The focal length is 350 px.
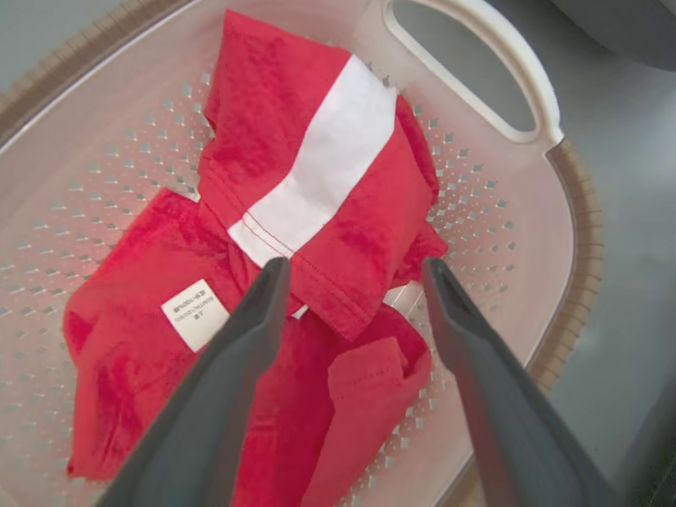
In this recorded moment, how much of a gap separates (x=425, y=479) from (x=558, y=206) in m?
0.136

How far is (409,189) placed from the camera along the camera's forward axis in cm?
19.1

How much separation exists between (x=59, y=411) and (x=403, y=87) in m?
0.267

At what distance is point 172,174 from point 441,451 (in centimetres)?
23.5

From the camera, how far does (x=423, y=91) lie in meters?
0.191

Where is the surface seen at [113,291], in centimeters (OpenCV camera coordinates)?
(-12.2, 2.0, 19.7)

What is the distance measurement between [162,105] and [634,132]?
43.3cm

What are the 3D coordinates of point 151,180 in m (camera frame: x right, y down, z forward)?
(-0.124, -0.049, 0.238)

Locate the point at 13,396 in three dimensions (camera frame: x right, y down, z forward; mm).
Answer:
(-164, 72, 182)

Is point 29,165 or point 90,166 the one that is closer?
point 29,165

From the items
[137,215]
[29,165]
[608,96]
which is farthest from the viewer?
[608,96]

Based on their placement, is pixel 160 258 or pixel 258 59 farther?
pixel 160 258

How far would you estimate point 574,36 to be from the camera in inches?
12.90

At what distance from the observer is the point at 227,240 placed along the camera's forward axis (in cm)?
20.6

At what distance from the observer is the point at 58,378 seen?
0.211m

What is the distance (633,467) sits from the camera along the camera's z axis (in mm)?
293

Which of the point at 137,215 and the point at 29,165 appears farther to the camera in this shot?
the point at 137,215

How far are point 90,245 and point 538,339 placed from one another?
0.267 meters

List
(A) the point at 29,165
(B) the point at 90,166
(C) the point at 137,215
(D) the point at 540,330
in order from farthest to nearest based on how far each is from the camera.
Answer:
(C) the point at 137,215 → (B) the point at 90,166 → (A) the point at 29,165 → (D) the point at 540,330

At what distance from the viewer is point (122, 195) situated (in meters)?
0.229

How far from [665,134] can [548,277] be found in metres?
0.343

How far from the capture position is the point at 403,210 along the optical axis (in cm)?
19.0

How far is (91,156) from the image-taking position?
0.622ft
